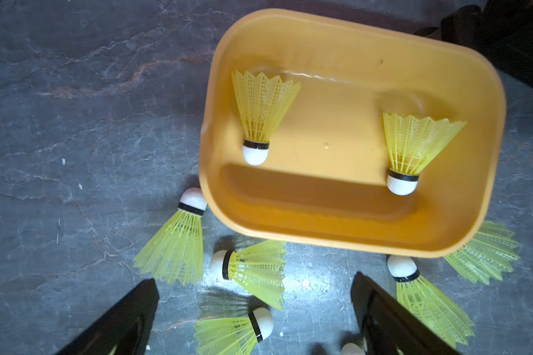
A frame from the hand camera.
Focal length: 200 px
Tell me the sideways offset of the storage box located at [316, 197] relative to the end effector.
That's 2.7 inches to the right.
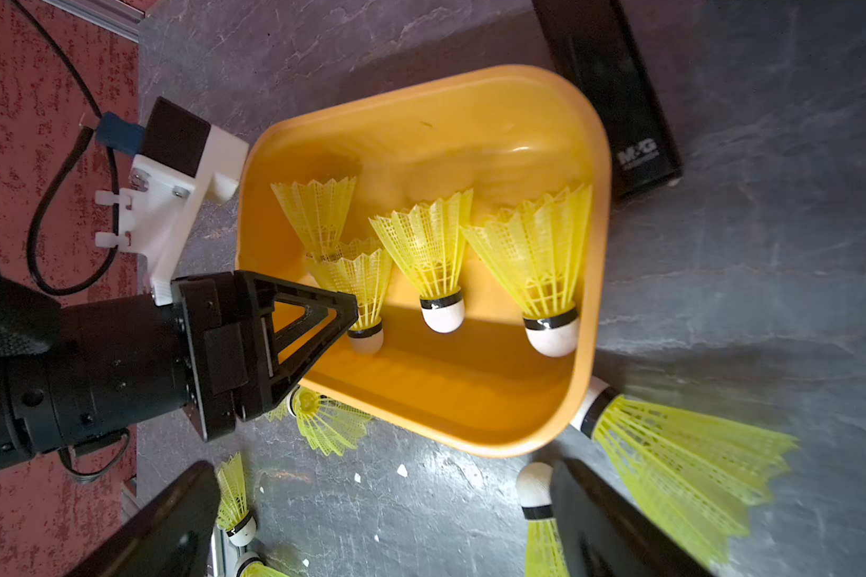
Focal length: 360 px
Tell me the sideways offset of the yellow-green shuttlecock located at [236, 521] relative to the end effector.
That's 6.0 inches to the left.
